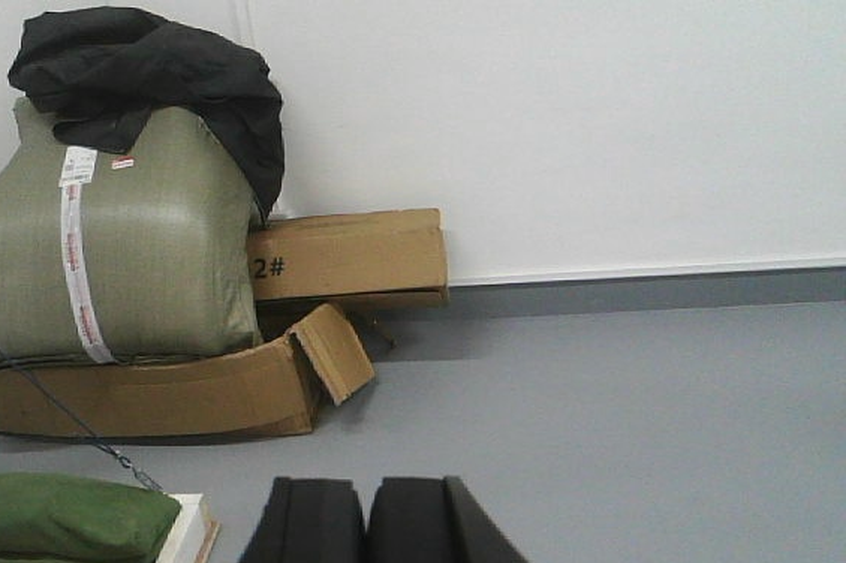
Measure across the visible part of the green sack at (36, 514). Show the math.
True span ≈ 14.0 cm
Endpoints: (35, 553), (38, 474)
Span in the image = √((38 - 35)² + (553 - 474)²) = 79 px
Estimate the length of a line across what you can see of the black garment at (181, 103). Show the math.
True span ≈ 61.7 cm
Endpoints: (21, 44), (282, 141)
Span in the image = √((282 - 21)² + (141 - 44)²) = 278 px
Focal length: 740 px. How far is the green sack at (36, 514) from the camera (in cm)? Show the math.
Distance = focal length × true span / span in the image = 740 × 14.0 / 79 = 131.1 cm
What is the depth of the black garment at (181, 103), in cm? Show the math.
Distance = focal length × true span / span in the image = 740 × 61.7 / 278 = 164.2 cm
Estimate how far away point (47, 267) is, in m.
1.566
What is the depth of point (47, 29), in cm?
169.9
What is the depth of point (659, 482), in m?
1.457
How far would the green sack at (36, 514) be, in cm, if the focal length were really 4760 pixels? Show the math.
Distance = focal length × true span / span in the image = 4760 × 14.0 / 79 = 843.5 cm
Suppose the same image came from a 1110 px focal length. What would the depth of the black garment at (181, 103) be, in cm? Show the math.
Distance = focal length × true span / span in the image = 1110 × 61.7 / 278 = 246.4 cm
